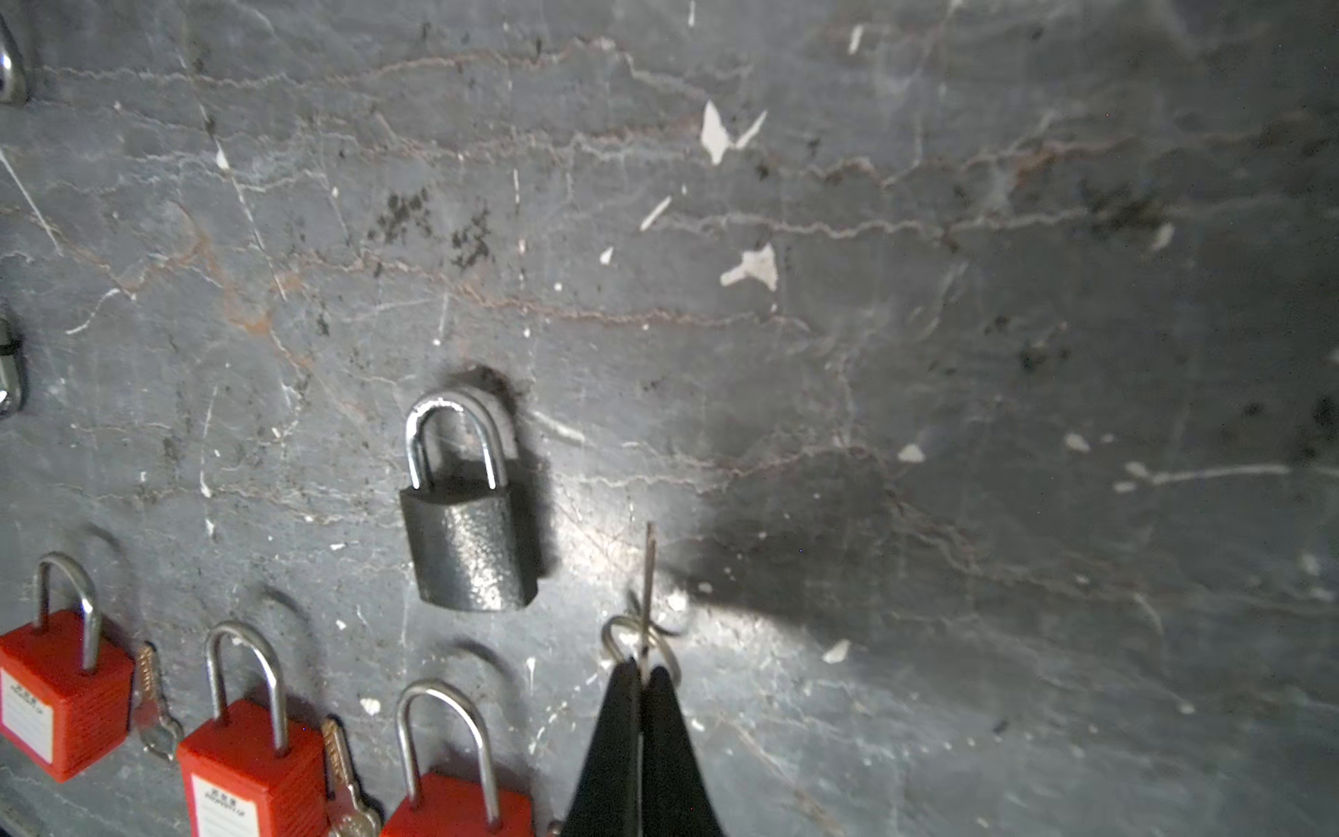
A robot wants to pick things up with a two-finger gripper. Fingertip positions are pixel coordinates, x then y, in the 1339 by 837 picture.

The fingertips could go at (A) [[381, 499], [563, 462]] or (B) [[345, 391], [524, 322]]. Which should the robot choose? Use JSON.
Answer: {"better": "A", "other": "misses"}

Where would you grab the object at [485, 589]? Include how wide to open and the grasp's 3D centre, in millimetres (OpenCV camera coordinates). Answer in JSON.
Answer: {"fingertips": [[386, 496], [566, 486]], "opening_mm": 53, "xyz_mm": [-43, 17, 119]}

